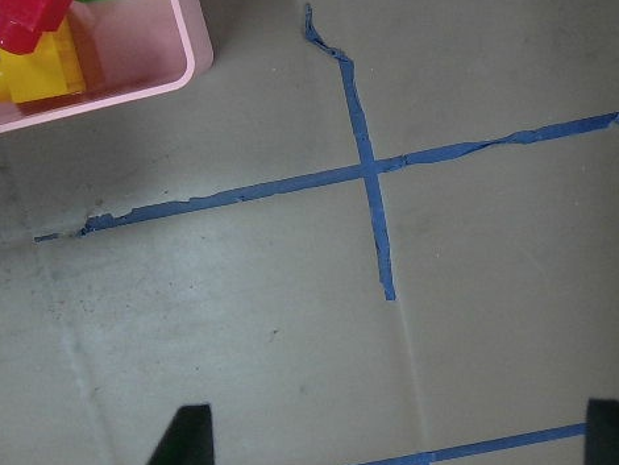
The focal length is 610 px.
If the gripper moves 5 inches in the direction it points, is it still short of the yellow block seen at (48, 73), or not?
Yes
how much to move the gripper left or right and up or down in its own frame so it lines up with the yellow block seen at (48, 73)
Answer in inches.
left by 8.1; up by 4.3
